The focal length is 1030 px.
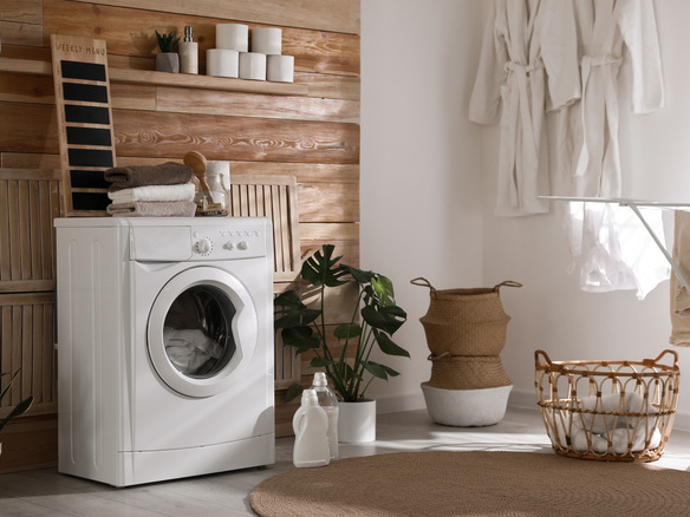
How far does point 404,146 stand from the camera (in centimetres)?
460

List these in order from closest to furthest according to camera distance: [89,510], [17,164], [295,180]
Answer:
[89,510]
[17,164]
[295,180]

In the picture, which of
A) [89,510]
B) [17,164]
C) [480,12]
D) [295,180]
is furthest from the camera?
[480,12]

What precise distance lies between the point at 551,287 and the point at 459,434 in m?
0.97

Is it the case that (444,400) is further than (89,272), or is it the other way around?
(444,400)

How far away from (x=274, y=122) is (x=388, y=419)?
1332 millimetres

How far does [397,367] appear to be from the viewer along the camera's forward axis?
4.58 meters

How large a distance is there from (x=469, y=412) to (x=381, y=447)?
0.56 meters

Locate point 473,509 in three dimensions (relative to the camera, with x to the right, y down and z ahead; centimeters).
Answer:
(34, 67, 274)

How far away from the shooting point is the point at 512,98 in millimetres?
4591

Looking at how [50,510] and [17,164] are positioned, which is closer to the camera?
[50,510]

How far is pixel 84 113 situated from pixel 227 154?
0.66m

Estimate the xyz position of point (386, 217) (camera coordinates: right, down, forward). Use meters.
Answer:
(0.18, -0.18, 4.54)

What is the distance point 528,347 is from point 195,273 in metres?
2.02

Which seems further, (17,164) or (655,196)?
(655,196)

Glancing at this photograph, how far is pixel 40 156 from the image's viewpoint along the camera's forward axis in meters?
3.47

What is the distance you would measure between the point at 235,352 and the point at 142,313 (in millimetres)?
359

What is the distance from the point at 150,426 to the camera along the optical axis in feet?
10.2

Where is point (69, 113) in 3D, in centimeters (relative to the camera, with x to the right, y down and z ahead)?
(-90, -47, 339)

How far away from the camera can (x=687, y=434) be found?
396 centimetres

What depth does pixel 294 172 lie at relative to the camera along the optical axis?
4.13 m

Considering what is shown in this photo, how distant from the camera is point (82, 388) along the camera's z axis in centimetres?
323

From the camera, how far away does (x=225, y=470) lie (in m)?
3.30
